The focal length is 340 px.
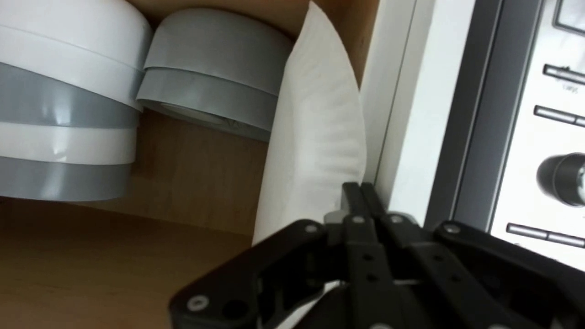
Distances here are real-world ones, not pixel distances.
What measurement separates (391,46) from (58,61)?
27.7 cm

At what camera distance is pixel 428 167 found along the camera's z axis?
0.506ft

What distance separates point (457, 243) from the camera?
0.366 ft

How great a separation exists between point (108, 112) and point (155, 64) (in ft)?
0.216

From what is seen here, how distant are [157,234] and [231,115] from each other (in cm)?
21.5

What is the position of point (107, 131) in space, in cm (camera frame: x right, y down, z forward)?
(-18.4, -3.4, 33.0)

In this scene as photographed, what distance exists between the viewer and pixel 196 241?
1.425 feet

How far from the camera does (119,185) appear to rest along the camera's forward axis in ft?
1.179

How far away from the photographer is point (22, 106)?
0.281 m

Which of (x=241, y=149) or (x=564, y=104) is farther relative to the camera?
(x=241, y=149)

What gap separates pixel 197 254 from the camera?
1.268 ft

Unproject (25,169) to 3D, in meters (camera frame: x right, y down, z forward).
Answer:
(-0.229, 0.003, 0.285)

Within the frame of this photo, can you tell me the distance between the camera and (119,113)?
1.112 ft

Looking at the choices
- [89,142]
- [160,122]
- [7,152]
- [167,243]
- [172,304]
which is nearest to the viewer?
[172,304]

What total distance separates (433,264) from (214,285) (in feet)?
0.197

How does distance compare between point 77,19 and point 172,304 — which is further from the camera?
point 77,19

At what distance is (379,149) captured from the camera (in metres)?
0.176

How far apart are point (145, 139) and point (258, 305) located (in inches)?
18.01

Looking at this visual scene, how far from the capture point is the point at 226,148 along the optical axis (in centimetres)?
50.0

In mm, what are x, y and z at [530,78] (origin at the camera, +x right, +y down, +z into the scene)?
(120, -45, 171)

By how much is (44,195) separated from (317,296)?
0.946 feet

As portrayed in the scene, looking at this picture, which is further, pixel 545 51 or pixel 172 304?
pixel 545 51

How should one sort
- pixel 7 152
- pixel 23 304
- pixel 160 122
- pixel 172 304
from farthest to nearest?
pixel 160 122 → pixel 7 152 → pixel 23 304 → pixel 172 304
